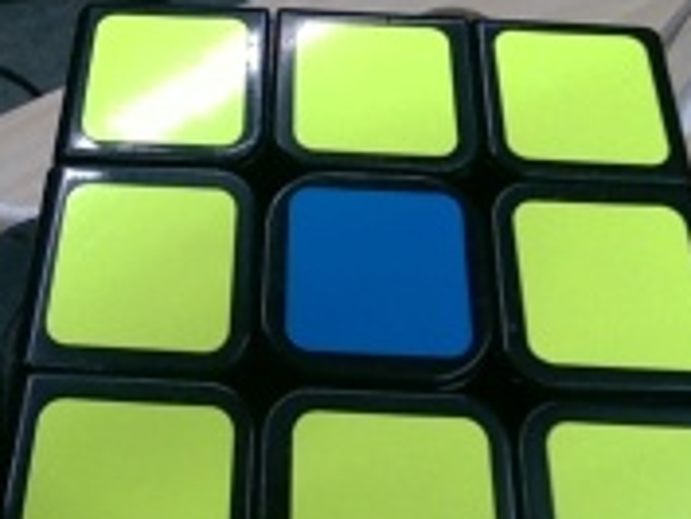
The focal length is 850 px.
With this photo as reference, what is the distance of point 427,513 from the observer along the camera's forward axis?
68 millimetres

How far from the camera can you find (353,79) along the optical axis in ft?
0.284

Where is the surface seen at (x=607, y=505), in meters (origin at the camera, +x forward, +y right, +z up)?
(0.070, 0.020, -0.019)

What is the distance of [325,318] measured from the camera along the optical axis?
7.5 centimetres

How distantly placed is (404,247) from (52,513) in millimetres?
38

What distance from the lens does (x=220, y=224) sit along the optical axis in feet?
0.257

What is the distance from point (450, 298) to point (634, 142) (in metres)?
0.026

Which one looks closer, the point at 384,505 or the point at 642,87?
the point at 384,505

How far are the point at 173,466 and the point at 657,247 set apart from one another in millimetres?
48

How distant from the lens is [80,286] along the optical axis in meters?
0.075

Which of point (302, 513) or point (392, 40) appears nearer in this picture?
point (302, 513)

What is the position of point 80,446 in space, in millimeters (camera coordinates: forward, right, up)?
(68, -22, -15)

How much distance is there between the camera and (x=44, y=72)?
133.1 centimetres

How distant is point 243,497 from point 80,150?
1.45 inches

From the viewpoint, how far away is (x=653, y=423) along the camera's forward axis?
0.240ft

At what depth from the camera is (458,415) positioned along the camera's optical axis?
0.072 m

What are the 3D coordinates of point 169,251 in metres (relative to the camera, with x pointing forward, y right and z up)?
(0.077, -0.016, 0.001)

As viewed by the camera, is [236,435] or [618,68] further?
[618,68]

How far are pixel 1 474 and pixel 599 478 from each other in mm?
49

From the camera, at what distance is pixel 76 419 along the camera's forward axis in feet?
0.228

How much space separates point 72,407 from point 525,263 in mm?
42
